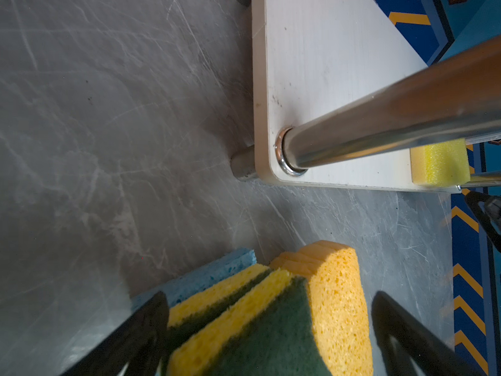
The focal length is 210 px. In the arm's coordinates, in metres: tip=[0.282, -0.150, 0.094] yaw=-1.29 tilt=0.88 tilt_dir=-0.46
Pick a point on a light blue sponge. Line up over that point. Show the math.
Light blue sponge: pixel (207, 276)
Going straight down, the gripper lands at: (251, 297)
Offset right in the image ≈ -0.006 m
Offset up in the image ≈ 0.003 m
Image right, in the arm's axes = (cos(yaw), sin(yaw)) = (cos(-1.29), sin(-1.29)) = (0.277, -0.961)
Image up, in the arm's axes = (-sin(yaw), cos(yaw)) = (0.961, 0.277)
Move = offset right × image right + offset up × image up = -0.006 × (0.277, -0.961) + 0.003 × (0.961, 0.277) = (0.001, 0.007) m
Goal = tip + move = (0.282, -0.150) + (0.001, 0.007) = (0.283, -0.143) m
Length of the move = √(0.001² + 0.007²) = 0.007 m
Lined up to begin with (within 0.02 m)? 0.007 < 0.02, so yes
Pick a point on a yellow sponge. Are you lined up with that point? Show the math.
Yellow sponge: pixel (438, 161)
Going straight down, the gripper lands at: (251, 297)
Offset right in the image ≈ 0.269 m
Offset up in the image ≈ 0.102 m
Image right, in the arm's axes = (cos(yaw), sin(yaw)) = (cos(-1.29), sin(-1.29)) = (0.277, -0.961)
Image up, in the arm's axes = (-sin(yaw), cos(yaw)) = (0.961, 0.277)
Move = offset right × image right + offset up × image up = 0.269 × (0.277, -0.961) + 0.102 × (0.961, 0.277) = (0.173, -0.230) m
Goal = tip + move = (0.282, -0.150) + (0.173, -0.230) = (0.455, -0.380) m
Length of the move = √(0.173² + (-0.230)²) = 0.288 m
Lined up (within 0.02 m)? 0.288 ≥ 0.02, so no
